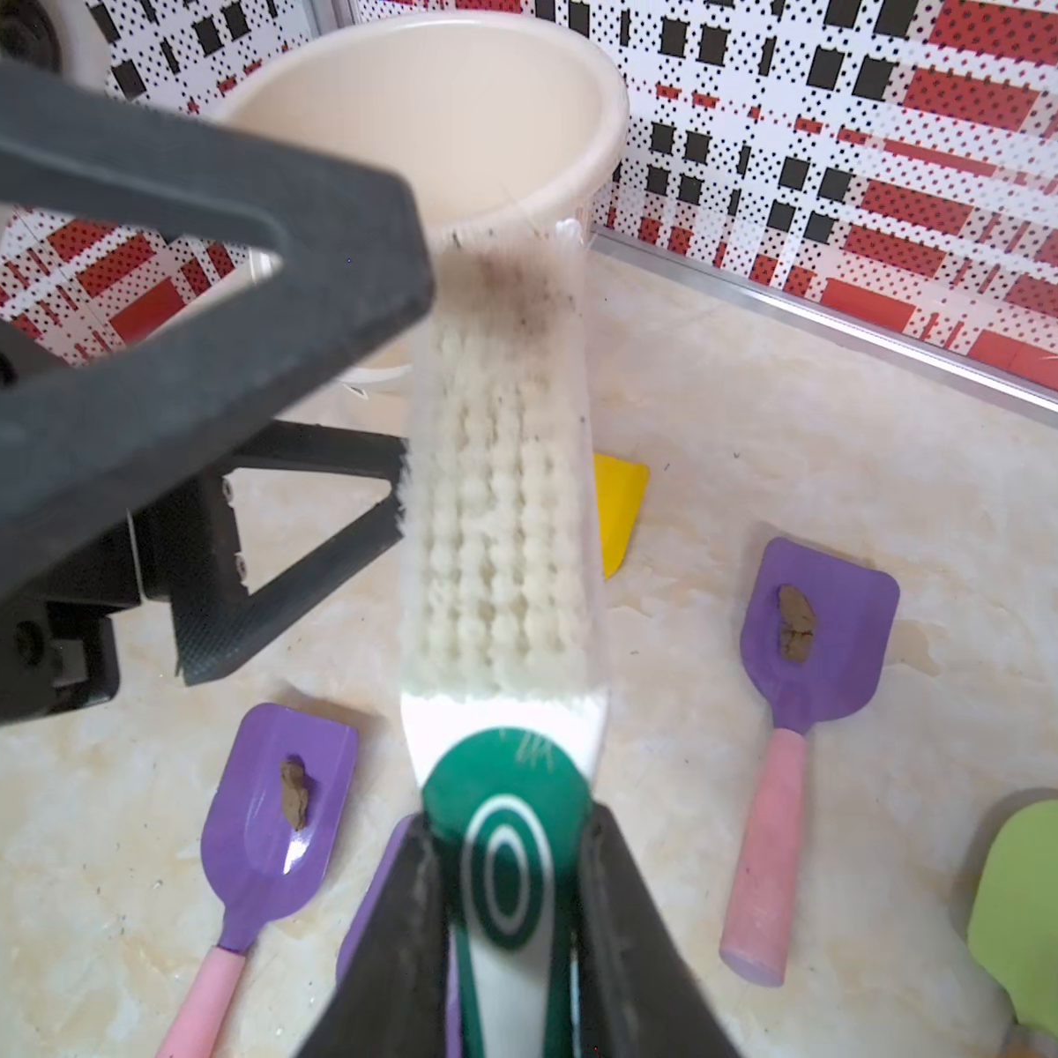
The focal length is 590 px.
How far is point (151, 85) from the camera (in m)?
0.478
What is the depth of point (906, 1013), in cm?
25.3
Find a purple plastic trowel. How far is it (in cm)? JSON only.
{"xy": [819, 689], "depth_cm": 31.6}
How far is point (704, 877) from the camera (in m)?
0.283
